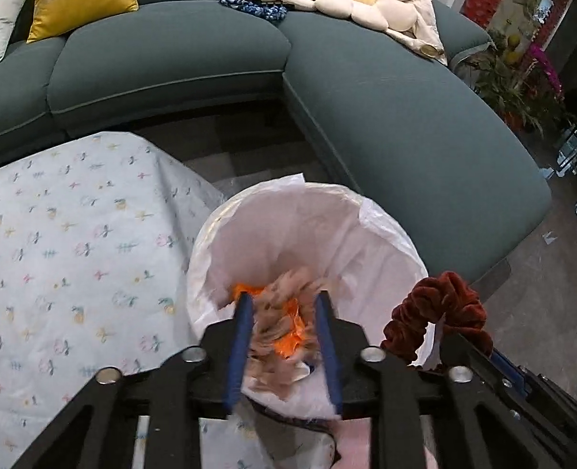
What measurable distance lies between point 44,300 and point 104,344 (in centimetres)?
8.7

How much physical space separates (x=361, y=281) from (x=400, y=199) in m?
0.215

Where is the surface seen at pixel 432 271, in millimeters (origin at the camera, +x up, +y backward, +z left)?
(-67, -475, -255)

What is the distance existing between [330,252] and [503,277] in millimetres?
1028

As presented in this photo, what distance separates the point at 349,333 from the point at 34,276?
32.5 cm

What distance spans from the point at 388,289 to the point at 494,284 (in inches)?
36.29

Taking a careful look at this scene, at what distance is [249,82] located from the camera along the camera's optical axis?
756mm

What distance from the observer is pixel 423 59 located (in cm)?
80.7

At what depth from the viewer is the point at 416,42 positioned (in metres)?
0.782

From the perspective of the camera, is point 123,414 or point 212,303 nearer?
point 123,414

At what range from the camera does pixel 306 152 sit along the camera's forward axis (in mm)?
1050

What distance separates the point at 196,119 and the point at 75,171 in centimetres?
79.8

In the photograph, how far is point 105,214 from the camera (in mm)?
286

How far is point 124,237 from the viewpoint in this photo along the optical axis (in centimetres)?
27.9

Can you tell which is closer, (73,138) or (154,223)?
(154,223)

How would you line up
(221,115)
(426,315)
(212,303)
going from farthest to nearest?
(221,115) → (212,303) → (426,315)

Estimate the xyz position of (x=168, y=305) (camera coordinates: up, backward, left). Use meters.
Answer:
(-0.067, -0.254, 0.112)

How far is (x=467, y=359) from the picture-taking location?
0.118 m

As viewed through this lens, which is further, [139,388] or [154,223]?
[154,223]

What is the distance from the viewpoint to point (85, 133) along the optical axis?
0.647 metres

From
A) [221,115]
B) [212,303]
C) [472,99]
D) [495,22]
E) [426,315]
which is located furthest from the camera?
[495,22]

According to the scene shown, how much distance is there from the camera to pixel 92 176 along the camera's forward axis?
12.08 inches

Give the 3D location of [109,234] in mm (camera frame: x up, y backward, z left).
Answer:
(-1, -276, 195)
